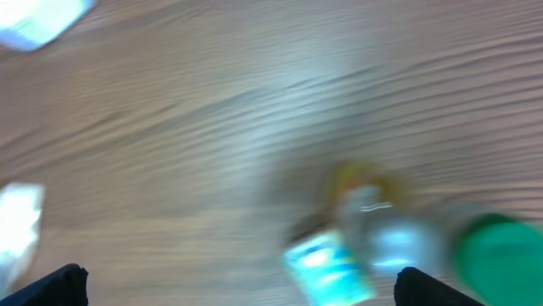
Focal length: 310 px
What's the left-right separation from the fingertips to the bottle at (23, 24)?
222 millimeters to the left
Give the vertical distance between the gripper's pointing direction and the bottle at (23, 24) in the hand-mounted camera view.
77 millimeters up
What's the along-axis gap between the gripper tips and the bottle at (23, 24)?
About 254 millimeters
